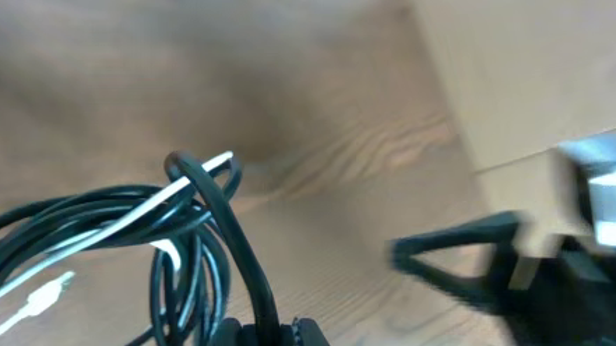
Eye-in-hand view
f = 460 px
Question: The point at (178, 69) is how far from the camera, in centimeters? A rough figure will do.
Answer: Roughly 47 centimeters.

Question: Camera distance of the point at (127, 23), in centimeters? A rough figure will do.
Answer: The depth is 44 centimeters.

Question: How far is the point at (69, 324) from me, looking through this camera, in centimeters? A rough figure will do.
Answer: 32 centimeters or so.

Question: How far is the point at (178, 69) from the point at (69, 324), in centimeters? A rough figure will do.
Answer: Close to 27 centimeters.

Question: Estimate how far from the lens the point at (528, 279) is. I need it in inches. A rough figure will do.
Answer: Somewhere near 11 inches.

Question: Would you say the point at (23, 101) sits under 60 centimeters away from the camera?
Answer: Yes

